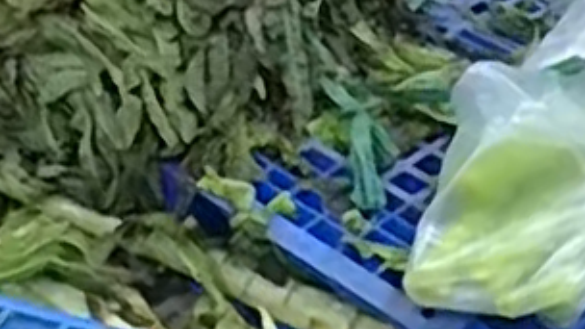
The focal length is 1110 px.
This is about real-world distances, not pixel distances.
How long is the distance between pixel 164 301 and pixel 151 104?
228 millimetres

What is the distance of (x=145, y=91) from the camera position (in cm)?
116.2

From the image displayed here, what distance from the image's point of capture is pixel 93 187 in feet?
3.856

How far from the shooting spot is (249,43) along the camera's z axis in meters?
1.198

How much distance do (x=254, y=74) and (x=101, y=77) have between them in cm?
16.5

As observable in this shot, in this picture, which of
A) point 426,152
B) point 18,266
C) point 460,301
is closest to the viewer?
point 460,301

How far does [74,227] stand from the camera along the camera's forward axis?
1.163 m

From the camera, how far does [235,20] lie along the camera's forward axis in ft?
3.909

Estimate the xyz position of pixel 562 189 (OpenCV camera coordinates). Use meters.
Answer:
(0.232, 0.022, 0.951)

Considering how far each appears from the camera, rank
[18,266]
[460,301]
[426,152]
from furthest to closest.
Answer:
[426,152] > [18,266] > [460,301]

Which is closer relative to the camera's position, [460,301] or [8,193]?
[460,301]

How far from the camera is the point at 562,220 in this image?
3.107 feet

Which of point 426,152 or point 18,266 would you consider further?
point 426,152

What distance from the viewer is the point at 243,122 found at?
46.90 inches

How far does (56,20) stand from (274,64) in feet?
0.838

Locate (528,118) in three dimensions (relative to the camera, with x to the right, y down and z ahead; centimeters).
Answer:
(20.4, -4.0, 95.3)

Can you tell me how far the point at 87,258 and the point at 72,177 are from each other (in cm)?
12.6

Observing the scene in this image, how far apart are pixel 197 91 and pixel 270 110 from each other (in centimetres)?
9.2

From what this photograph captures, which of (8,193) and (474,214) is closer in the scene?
(474,214)

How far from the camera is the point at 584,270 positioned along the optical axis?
96.7cm

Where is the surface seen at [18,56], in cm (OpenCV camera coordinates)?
(-31.0, -12.2, 125.6)

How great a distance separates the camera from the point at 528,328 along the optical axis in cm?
97.2

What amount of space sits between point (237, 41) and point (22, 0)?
27.5cm
